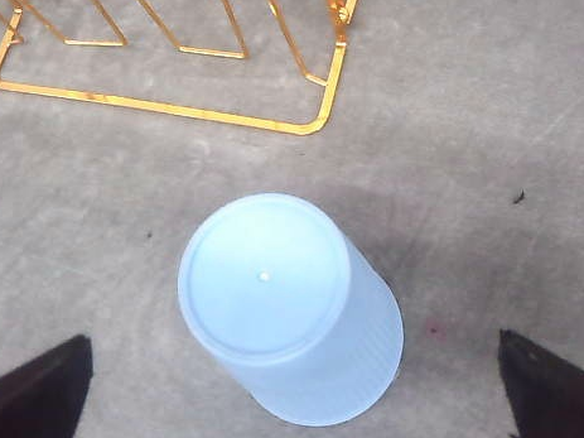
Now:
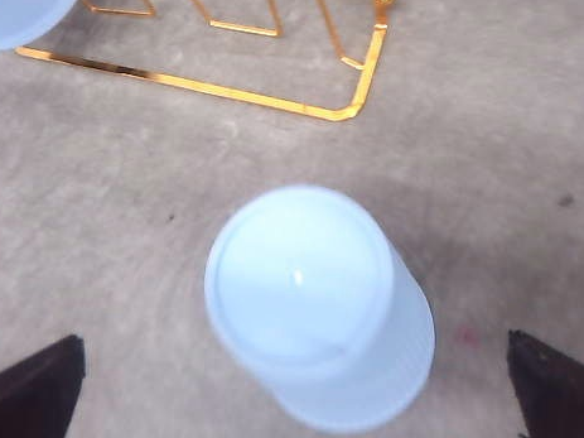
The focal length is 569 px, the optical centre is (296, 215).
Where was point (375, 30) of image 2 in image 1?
[336, 48]
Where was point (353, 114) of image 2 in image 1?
[319, 127]
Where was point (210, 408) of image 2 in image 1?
[194, 415]
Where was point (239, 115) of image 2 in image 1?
[210, 134]
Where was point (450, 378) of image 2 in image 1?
[421, 370]
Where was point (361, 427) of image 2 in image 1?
[339, 422]
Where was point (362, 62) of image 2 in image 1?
[325, 78]
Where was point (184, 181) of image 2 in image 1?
[160, 199]
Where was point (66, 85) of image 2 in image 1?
[42, 114]
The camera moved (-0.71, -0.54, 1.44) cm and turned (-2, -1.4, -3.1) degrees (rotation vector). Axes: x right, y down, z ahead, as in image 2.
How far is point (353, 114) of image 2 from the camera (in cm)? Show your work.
In image 1: (319, 127)
Lens distortion: small
Corrected for the turn = (319, 127) rotated by (2, 1.4, 3.1) degrees = (338, 108)
Parallax in x = 338 - 353 = -15 px
Pixels from centre = 338 - 296 = 42 px
Depth = (focal length × move right - pixels from centre × move ahead) / parallax = (569 × (-0.71) - 42 × 1.44) / (-15) = (-403.99 - 60.48) / (-15) = -464.47 / (-15) = 31.0 cm
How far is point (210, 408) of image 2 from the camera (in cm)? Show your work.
In image 1: (194, 415)
Lens distortion: small
Corrected for the turn = (194, 415) rotated by (2, 1.4, 3.1) degrees = (199, 387)
Parallax in y = 387 - 408 = -21 px
Pixels from centre = 387 - 215 = 172 px
Depth = (focal length × move down - pixels from centre × move ahead) / parallax = (569 × (-0.54) - 172 × 1.44) / (-21) = (-307.26 - 247.68) / (-21) = -554.94 / (-21) = 26.4 cm
